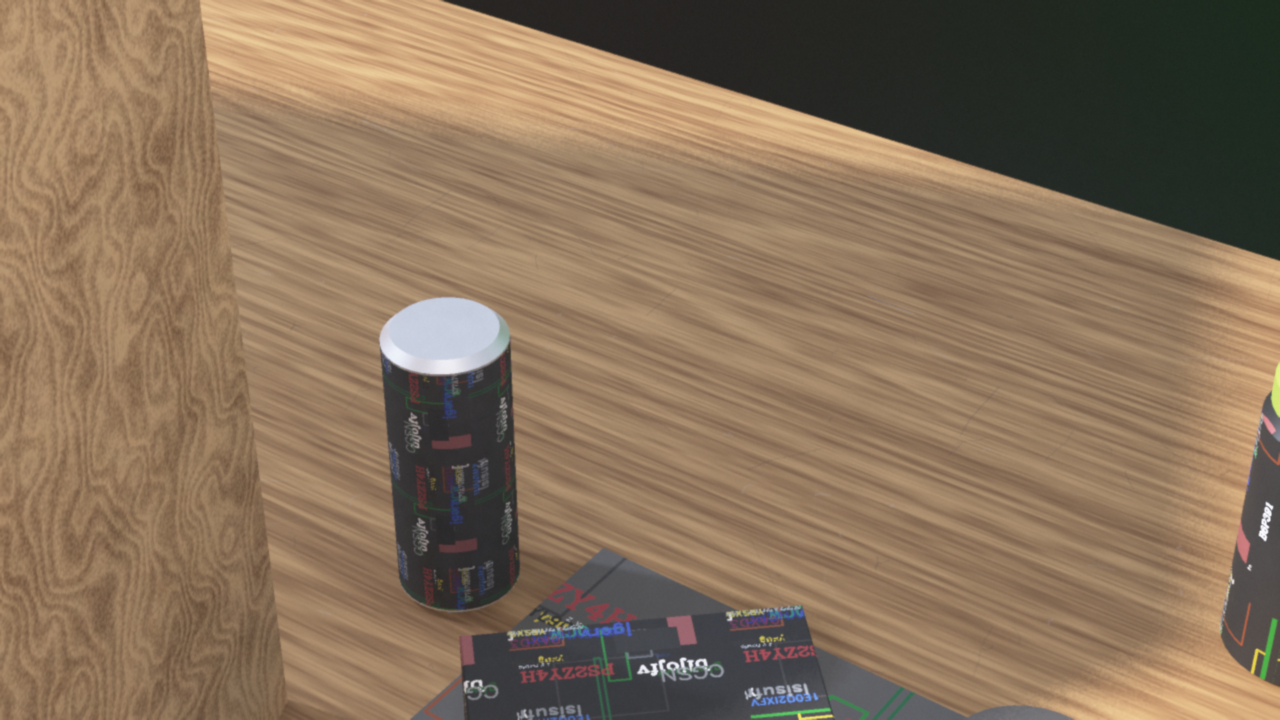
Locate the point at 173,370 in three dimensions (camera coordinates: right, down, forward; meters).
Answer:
(-0.158, 0.004, 0.773)

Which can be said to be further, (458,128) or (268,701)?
(458,128)

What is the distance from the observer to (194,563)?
81.6 centimetres

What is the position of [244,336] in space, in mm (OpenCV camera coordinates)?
(-201, -12, 1156)

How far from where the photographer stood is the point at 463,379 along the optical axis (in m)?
0.909

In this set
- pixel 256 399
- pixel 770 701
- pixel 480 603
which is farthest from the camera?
pixel 256 399

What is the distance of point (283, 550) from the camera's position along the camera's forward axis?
1.019m

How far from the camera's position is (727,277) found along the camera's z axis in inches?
47.21

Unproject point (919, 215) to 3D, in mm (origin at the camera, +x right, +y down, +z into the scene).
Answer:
(153, -79, 1249)

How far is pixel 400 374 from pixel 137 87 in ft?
0.744

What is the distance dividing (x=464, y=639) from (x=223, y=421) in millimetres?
124

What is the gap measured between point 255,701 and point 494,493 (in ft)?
0.431

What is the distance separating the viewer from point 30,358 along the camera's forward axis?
66.8 cm

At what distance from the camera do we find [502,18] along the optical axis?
2.992 metres

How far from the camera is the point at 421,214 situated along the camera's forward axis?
4.104 ft

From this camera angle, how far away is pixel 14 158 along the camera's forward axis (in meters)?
0.641

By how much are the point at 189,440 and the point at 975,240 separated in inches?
21.93

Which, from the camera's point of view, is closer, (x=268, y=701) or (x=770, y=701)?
(x=770, y=701)

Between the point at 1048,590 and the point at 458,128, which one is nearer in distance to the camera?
the point at 1048,590

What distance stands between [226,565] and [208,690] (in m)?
0.047

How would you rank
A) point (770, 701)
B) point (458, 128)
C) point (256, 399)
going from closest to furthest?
point (770, 701) < point (256, 399) < point (458, 128)

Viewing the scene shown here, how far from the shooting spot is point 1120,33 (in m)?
2.954

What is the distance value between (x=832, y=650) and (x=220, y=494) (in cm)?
28.0
